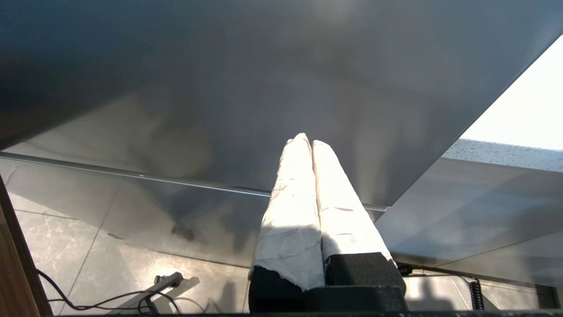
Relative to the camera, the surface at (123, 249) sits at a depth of 1.184m.
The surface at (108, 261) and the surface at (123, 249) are 0.071m apart.
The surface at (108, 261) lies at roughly 1.163m from the camera.
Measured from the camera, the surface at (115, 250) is 1.182m away.
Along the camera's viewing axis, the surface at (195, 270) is 1.160m out.
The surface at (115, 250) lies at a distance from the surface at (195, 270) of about 0.352m.
